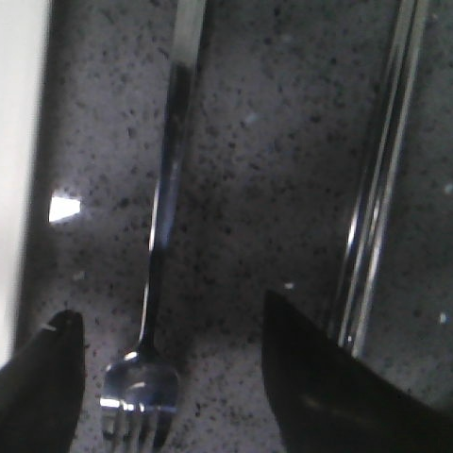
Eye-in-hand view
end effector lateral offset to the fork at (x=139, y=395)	0.013 metres to the left
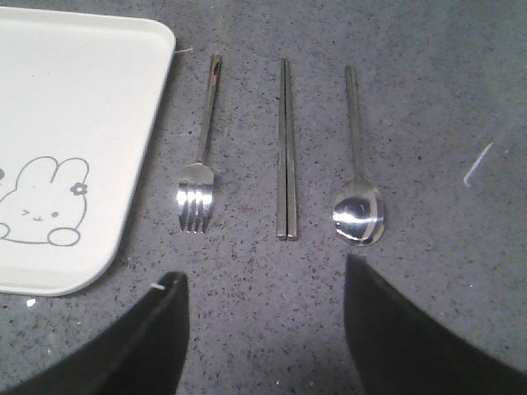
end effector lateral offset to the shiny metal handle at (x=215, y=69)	0.046 metres to the left
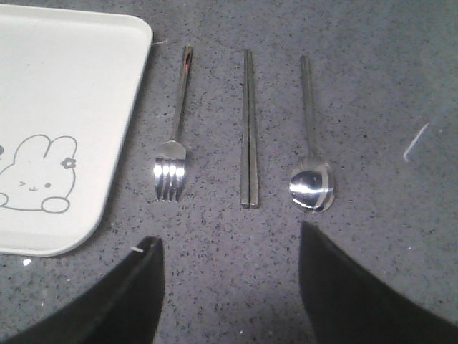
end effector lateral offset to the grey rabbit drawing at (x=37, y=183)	0.152 metres to the left
